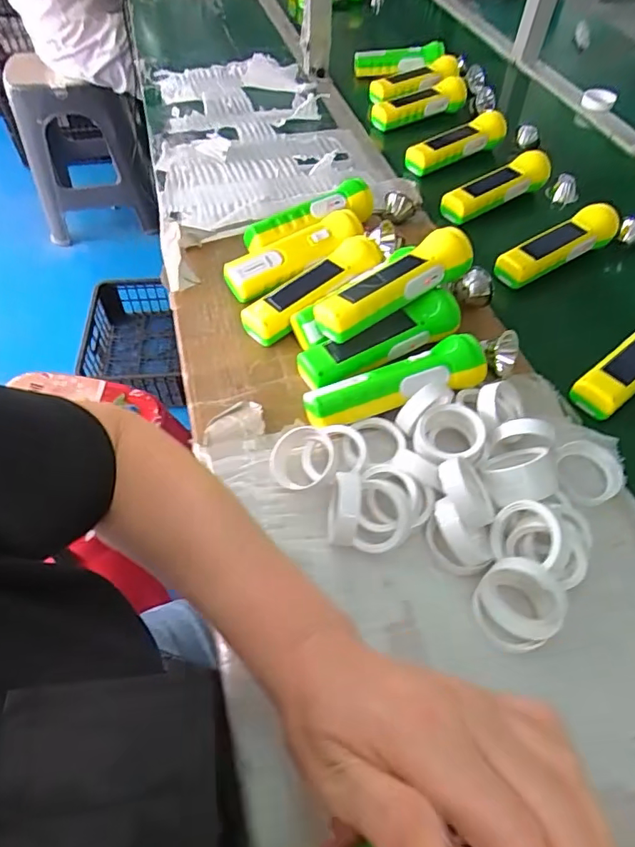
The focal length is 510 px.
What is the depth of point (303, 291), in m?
0.511
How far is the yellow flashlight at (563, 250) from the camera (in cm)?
54.9
